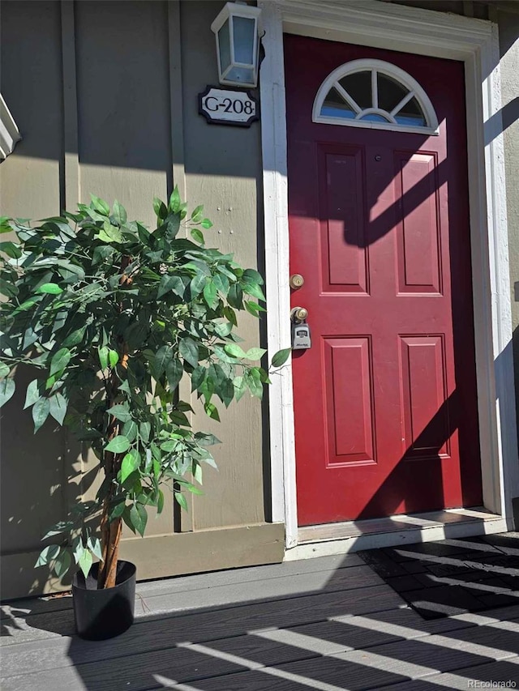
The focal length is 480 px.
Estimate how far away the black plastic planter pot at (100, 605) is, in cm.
143.2
